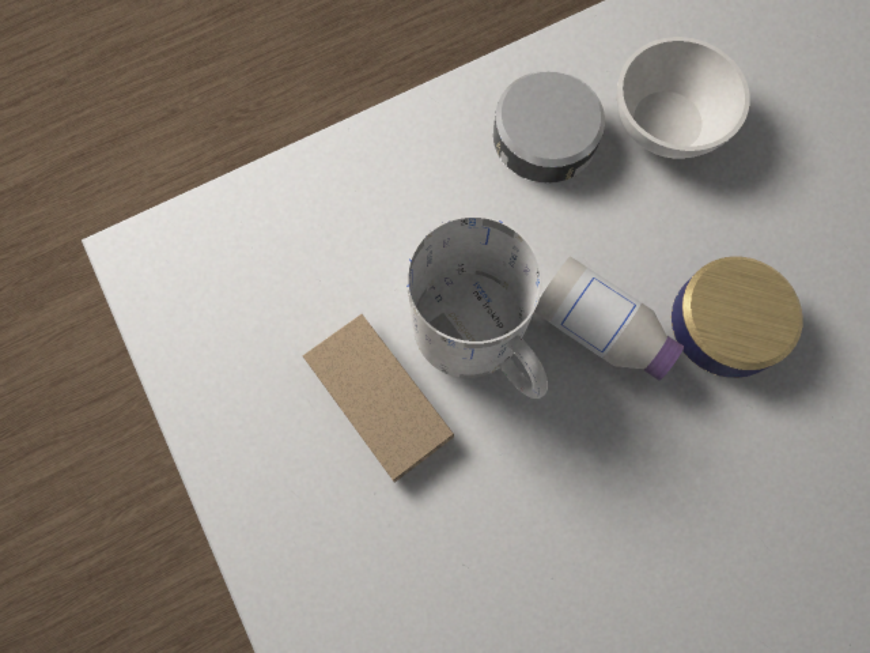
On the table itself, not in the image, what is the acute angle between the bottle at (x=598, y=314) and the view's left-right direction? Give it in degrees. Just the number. 36
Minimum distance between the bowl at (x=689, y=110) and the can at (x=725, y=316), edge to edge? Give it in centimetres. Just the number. 8
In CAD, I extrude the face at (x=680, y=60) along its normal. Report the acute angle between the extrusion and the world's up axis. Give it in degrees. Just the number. 67
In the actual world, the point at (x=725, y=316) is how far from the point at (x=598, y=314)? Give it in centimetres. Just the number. 9
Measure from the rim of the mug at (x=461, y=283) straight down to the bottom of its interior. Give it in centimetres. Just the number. 10
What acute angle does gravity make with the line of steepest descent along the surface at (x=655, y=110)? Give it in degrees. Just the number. 90
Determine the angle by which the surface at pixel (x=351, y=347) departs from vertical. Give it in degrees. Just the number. 90
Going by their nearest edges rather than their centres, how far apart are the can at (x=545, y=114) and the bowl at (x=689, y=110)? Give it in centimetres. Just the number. 1
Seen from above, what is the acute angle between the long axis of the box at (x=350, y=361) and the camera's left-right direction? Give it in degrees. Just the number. 53
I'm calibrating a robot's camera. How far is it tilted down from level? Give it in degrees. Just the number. 74
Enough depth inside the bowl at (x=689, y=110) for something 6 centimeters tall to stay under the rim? no
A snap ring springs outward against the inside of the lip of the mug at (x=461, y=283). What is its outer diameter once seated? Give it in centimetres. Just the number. 8
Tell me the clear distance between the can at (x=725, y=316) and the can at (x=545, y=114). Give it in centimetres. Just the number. 12
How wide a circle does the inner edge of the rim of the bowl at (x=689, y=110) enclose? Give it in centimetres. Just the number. 9
